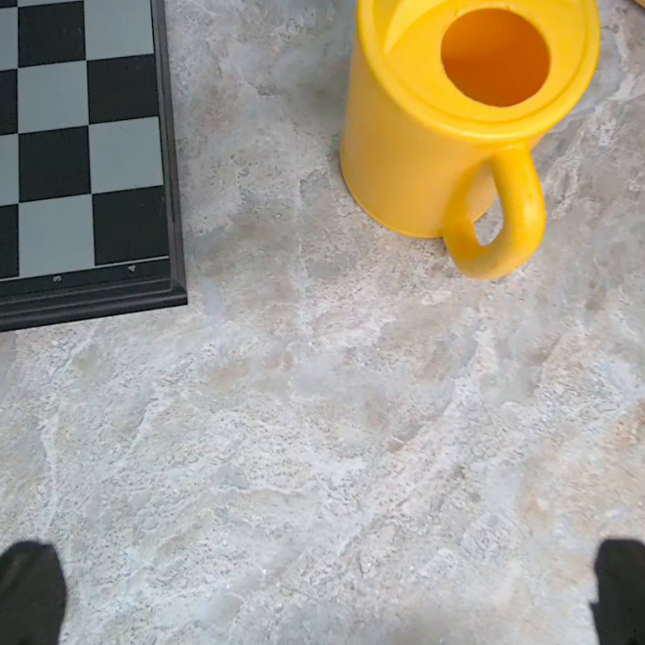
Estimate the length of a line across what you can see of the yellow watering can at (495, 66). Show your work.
Physical size ≈ 8.9 cm
Edge pixels: (355, 47), (589, 80)
Apparent size = √((589 - 355)² + (80 - 47)²) = 236 px
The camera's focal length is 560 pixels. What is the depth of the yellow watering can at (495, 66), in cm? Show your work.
Depth = focal length · physical size / apparent size = 560 · 8.9 / 236 = 21.1 cm
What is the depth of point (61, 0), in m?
0.305
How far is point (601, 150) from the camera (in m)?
0.330
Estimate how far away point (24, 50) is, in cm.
29.6
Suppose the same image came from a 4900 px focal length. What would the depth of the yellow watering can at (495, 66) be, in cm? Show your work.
Depth = focal length · physical size / apparent size = 4900 · 8.9 / 236 = 184.8 cm
